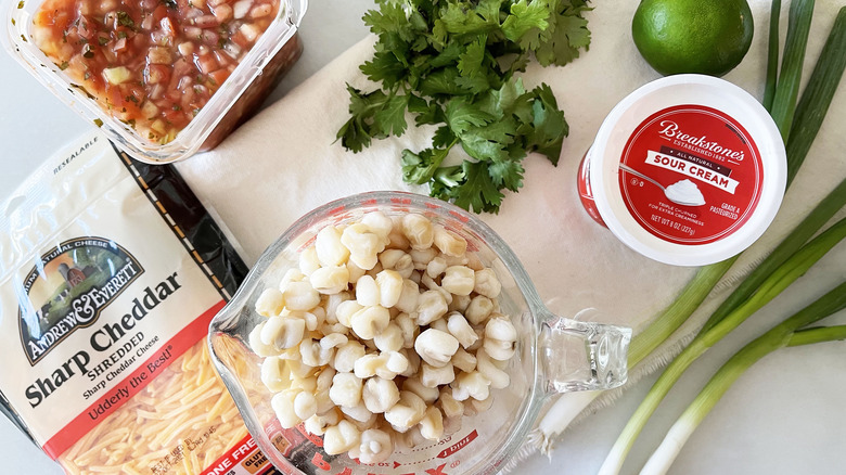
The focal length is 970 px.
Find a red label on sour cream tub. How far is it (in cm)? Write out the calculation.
Position in the image: (690, 175)
Endpoints: (620, 163), (761, 187)
Size in pixels = sqrt((761 - 620)**2 + (187 - 163)**2) = 143 px
Physical size ~ 6.9 cm
Distance from the camera = focal length * physical size / size in pixels = 970 * 6.9 / 143 = 46.8 cm
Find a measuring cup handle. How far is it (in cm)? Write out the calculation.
Position in the image: (582, 355)
Endpoints: (538, 350), (627, 359)
Size in pixels = sqrt((627 - 538)**2 + (359 - 350)**2) = 89 px
Physical size ~ 4.0 cm
Distance from the camera = focal length * physical size / size in pixels = 970 * 4.0 / 89 = 43.6 cm
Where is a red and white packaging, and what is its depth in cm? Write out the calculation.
Position in the image: (684, 170)
Endpoints: (578, 188), (784, 155)
Size in pixels = sqrt((784 - 578)**2 + (188 - 155)**2) = 209 px
Physical size ~ 10.1 cm
Distance from the camera = focal length * physical size / size in pixels = 970 * 10.1 / 209 = 46.9 cm
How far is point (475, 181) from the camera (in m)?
0.491
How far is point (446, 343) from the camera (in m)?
0.408
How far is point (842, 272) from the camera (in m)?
0.530
